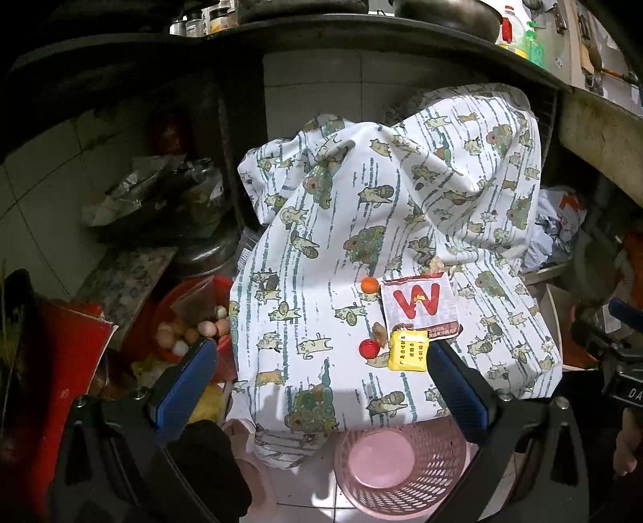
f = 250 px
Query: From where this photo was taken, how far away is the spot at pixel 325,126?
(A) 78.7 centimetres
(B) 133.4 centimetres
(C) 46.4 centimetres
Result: C
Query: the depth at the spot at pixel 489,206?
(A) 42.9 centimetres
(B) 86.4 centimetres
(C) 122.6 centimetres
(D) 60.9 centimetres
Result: A
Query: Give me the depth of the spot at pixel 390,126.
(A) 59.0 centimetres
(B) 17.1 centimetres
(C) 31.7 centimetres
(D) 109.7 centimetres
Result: A
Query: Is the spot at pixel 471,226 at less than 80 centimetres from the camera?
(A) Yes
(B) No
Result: A
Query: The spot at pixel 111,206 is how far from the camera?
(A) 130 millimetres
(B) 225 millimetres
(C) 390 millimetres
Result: C
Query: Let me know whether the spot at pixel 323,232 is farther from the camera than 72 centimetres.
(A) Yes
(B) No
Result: B
